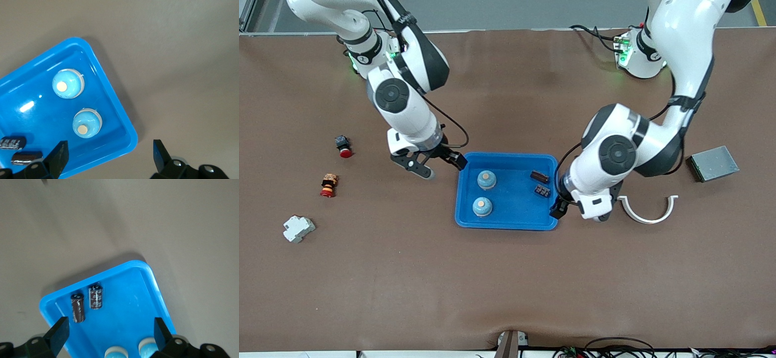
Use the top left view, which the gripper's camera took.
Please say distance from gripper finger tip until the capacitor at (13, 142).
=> 298 millimeters
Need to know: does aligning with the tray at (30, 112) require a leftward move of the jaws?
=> yes
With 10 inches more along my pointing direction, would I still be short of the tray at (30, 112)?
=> no
